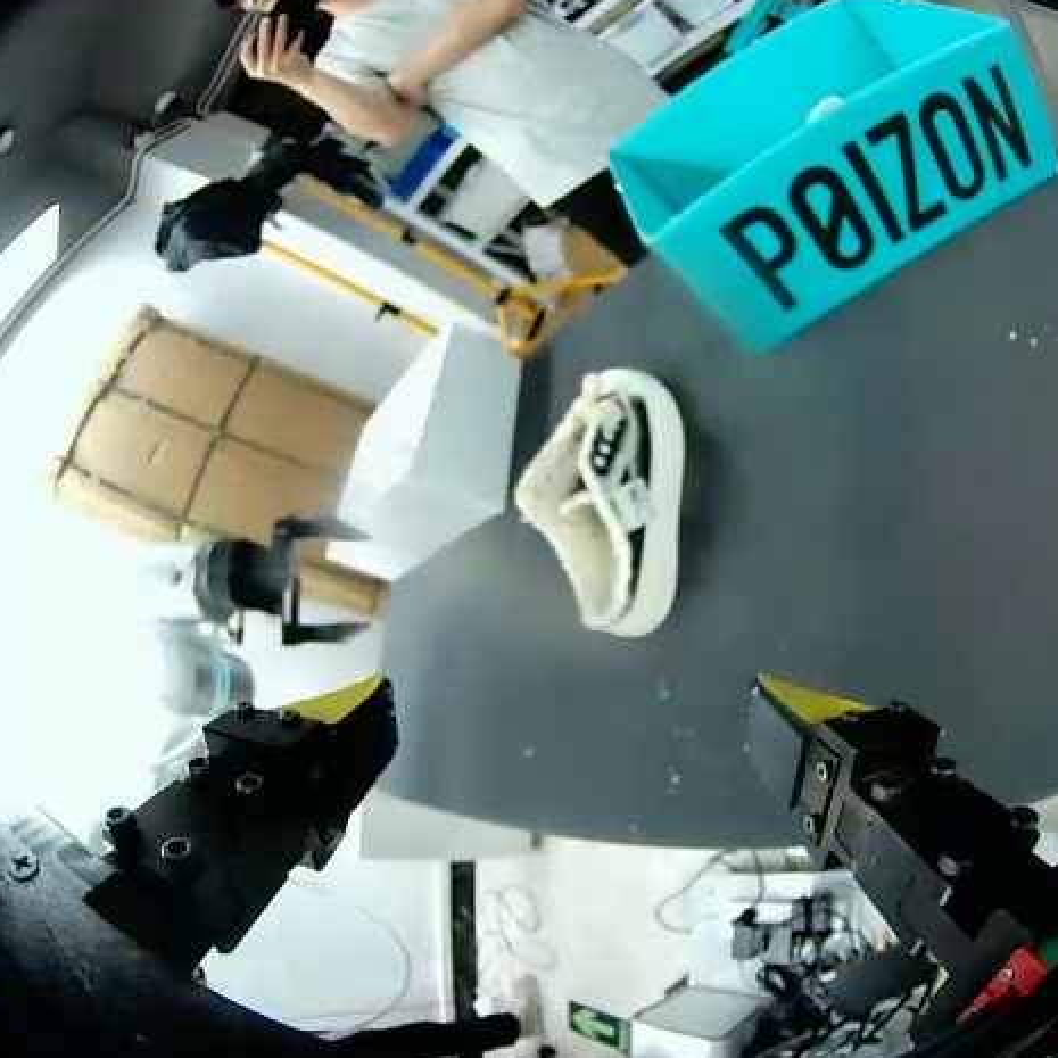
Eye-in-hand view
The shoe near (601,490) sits 14.3 in from the camera.
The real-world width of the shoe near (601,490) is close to 5.6 in.
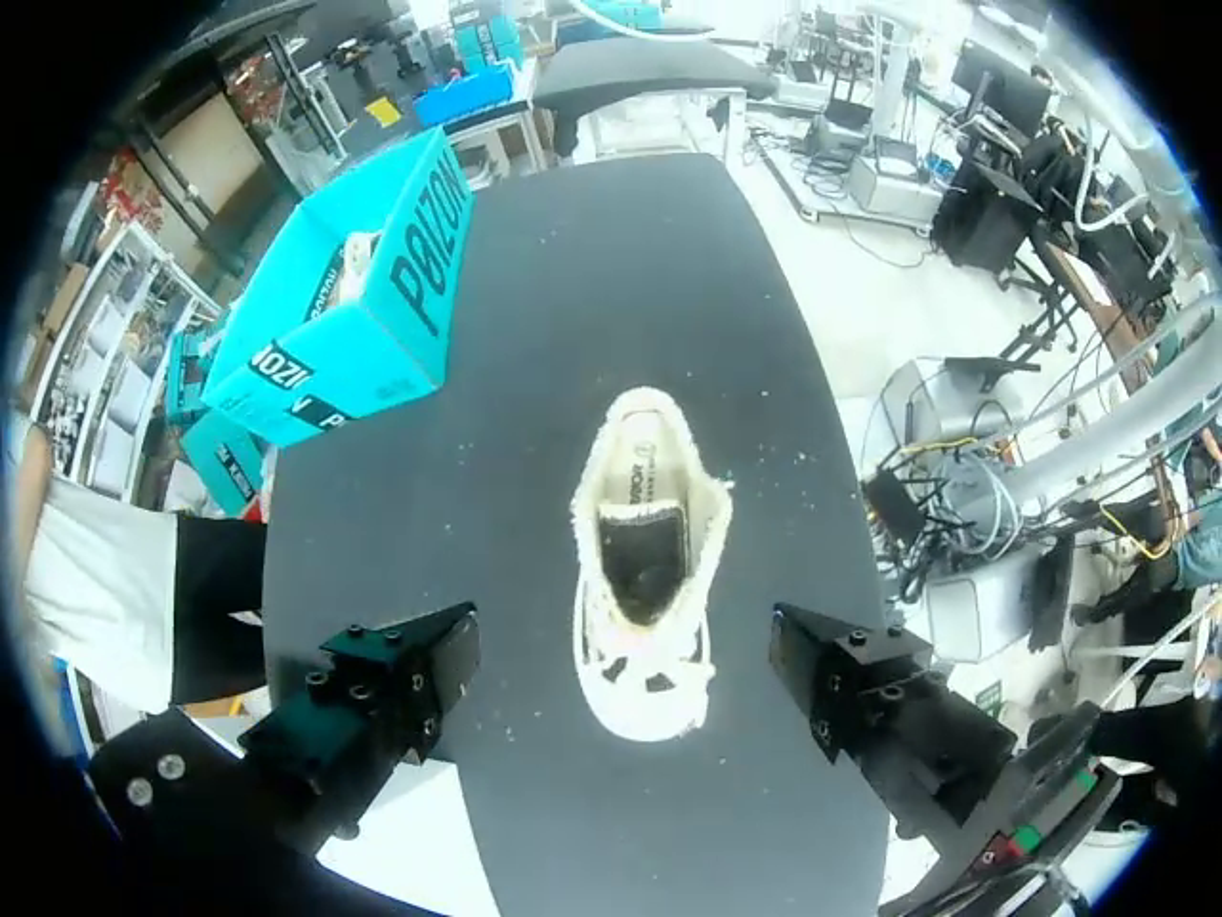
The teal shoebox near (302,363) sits 10.9 in from the camera.
